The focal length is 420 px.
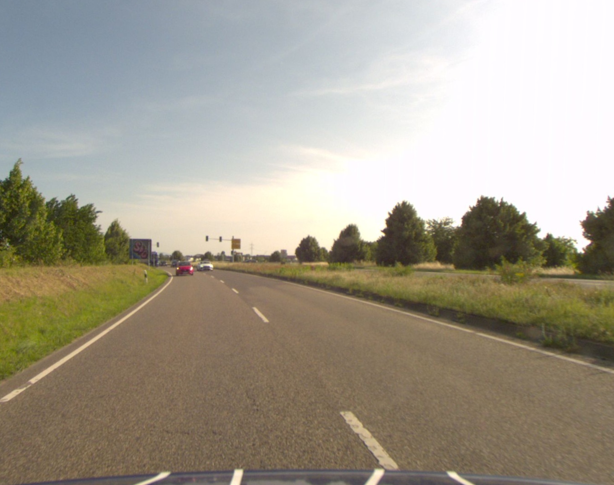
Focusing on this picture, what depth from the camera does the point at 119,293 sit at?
17.0 metres

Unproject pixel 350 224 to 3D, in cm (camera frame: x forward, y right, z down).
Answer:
(7710, 689, -315)

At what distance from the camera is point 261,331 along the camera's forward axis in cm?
918

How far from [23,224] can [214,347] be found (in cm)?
1509

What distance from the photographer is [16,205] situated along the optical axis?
16995mm

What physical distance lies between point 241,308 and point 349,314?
3611 mm

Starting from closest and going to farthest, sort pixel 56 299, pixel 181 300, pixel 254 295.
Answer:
pixel 56 299 < pixel 181 300 < pixel 254 295

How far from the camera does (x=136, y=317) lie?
11.6 metres

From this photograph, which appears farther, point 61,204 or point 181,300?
point 61,204

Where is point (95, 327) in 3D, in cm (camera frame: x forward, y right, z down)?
(942, -525, 208)

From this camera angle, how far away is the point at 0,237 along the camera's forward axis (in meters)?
16.5

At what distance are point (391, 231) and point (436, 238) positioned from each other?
10995 millimetres

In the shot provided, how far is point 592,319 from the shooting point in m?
8.38

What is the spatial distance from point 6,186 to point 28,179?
39.9 inches

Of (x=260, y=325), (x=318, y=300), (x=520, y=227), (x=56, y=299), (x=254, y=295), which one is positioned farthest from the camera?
(x=520, y=227)

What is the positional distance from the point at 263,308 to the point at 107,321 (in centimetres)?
488

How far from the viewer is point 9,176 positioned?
17.5 m

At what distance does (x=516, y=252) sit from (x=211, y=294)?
116 feet

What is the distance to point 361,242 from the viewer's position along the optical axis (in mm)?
75551

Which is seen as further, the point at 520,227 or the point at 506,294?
the point at 520,227

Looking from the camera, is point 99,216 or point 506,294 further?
point 99,216

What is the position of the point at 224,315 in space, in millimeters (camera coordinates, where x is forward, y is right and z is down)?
(11771, -2489, 2142)

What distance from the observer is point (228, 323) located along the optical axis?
10488 mm
